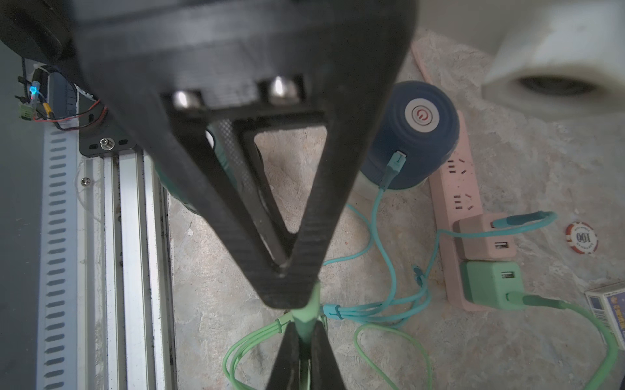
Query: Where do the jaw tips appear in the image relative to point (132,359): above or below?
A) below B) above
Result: B) above
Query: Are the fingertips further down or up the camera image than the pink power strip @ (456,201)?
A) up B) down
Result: B) down
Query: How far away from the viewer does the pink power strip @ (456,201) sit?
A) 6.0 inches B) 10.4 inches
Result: B) 10.4 inches
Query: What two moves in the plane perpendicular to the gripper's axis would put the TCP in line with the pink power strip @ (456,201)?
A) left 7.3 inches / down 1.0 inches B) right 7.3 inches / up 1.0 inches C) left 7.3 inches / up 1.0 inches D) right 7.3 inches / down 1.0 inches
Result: D) right 7.3 inches / down 1.0 inches
